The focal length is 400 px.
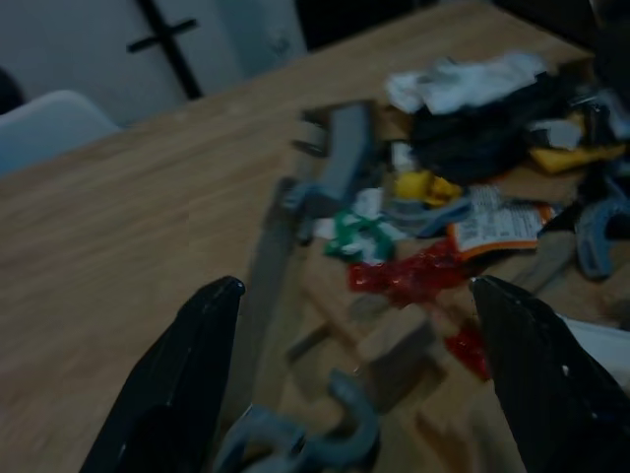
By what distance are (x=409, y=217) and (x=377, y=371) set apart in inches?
4.35

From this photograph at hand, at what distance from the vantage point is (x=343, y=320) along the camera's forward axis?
23.1cm

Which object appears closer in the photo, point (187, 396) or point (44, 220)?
point (187, 396)

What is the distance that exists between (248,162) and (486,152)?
25.7 cm

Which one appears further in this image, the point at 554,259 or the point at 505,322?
the point at 554,259

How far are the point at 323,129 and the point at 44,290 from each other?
0.30m

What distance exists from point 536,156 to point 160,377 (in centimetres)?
25.6

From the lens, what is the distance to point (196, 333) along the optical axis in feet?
0.26

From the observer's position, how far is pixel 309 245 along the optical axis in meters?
0.29

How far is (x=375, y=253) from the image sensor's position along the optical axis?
0.830 ft

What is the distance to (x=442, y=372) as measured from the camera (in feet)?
0.63

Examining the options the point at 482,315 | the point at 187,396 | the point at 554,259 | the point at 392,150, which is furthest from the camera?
the point at 392,150

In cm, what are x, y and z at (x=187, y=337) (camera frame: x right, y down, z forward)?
(-2.6, 2.0, 7.7)

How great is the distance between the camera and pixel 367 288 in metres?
0.24

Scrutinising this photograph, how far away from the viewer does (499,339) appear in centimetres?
9.4

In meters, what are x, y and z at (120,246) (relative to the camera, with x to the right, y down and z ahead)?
(-0.201, 0.012, 0.396)

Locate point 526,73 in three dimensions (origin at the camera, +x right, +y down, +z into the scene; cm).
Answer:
(13.9, -11.0, 27.1)

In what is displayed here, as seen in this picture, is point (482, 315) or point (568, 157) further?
point (568, 157)

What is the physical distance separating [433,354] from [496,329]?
11.2 cm

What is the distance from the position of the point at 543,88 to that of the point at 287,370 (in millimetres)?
242

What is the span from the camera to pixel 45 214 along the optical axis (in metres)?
0.48

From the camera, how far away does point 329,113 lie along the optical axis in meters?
0.34

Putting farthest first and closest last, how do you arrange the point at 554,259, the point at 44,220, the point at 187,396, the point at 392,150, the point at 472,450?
the point at 44,220
the point at 392,150
the point at 554,259
the point at 472,450
the point at 187,396
